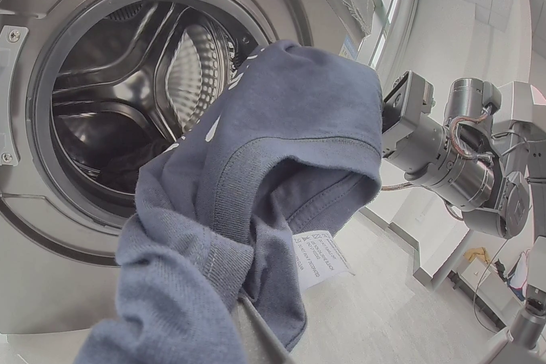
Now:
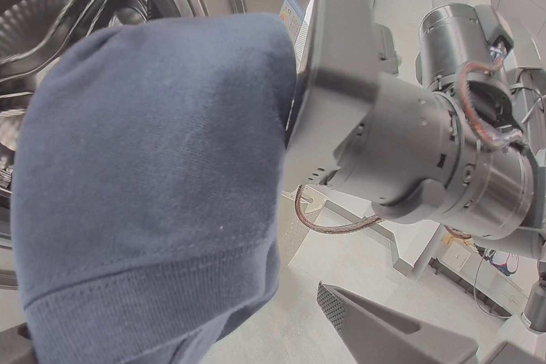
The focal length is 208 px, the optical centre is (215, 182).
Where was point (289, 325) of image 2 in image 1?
[311, 314]
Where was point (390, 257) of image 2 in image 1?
[411, 264]
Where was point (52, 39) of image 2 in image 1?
[131, 52]
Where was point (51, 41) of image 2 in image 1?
[130, 54]
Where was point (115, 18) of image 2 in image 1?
[185, 33]
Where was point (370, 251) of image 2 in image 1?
[393, 257]
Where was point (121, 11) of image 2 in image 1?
[192, 27]
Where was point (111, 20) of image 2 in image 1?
[183, 35]
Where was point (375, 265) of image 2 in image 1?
[396, 271]
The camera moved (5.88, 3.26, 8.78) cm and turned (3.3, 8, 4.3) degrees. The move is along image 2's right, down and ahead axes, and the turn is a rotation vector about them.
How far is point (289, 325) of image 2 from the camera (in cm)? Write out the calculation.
Match in image 1: (311, 314)
Lens distortion: too large to triangulate
Estimated depth ~ 54.6 cm
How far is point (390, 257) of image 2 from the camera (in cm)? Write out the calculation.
Match in image 1: (411, 264)
Lens distortion: too large to triangulate
Estimated depth ~ 141.3 cm
